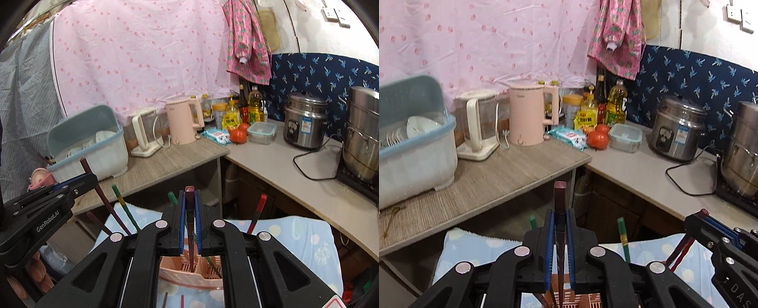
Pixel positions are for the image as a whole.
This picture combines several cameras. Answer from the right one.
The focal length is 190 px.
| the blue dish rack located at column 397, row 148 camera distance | 31 cm. |
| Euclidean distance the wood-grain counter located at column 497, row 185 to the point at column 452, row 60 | 47 cm. |
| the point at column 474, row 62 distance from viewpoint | 62 cm. |
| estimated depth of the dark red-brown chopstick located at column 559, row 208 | 12 cm. |
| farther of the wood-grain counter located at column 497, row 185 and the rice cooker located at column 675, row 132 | The rice cooker. |
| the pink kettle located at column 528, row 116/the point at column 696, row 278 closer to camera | The point at column 696, row 278. |
